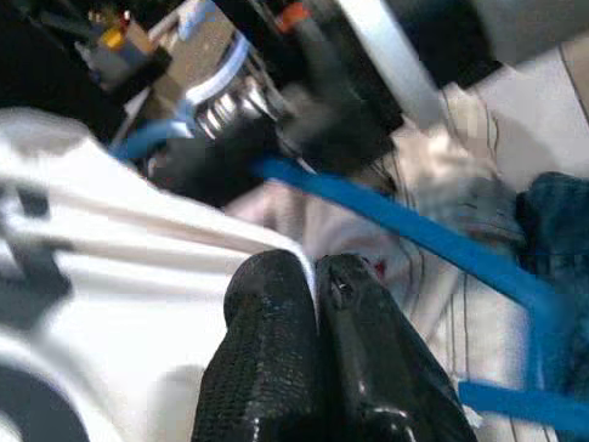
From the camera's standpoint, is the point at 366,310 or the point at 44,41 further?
the point at 44,41

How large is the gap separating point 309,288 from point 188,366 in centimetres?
3.7

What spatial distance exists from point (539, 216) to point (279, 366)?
242mm

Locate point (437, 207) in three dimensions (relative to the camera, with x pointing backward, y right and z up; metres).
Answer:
(-0.261, 0.074, 0.007)

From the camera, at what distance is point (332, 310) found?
74 mm

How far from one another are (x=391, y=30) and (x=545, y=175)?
185 millimetres

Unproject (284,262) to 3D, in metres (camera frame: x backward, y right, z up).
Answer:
(-0.082, -0.002, -0.007)

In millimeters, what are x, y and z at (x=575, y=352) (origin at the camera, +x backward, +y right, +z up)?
(-214, 118, -56)

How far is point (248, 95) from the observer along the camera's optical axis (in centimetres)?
17.5

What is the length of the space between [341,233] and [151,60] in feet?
2.98

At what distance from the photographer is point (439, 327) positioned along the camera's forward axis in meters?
0.24

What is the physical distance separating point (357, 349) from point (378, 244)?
184 millimetres

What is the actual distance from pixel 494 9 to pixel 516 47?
0.056 feet

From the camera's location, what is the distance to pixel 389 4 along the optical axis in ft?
0.49

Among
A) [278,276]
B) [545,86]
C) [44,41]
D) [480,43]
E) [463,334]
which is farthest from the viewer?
[44,41]

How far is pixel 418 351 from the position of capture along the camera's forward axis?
0.221 feet

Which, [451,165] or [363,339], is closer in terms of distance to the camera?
[363,339]

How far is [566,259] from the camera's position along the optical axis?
0.24 metres

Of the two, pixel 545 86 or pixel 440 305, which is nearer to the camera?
pixel 440 305

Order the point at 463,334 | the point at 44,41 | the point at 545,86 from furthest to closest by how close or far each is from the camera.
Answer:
the point at 44,41 → the point at 545,86 → the point at 463,334

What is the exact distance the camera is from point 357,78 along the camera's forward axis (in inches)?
6.28

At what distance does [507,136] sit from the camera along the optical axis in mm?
336

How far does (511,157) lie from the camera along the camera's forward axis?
12.65 inches
